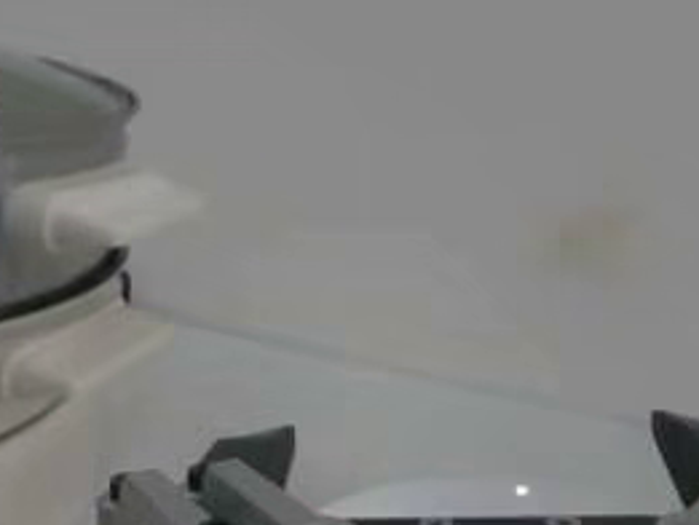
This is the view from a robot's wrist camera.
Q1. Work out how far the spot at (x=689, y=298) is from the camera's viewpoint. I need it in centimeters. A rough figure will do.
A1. around 65 centimeters

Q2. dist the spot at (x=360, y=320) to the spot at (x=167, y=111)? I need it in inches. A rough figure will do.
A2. around 9 inches

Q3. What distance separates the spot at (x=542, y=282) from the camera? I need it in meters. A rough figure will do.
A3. around 0.68 meters

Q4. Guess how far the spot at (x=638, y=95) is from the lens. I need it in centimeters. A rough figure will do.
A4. around 63 centimeters

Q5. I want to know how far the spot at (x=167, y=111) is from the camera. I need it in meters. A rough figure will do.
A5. around 0.71 meters

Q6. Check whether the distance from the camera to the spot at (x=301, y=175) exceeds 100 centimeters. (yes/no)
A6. no

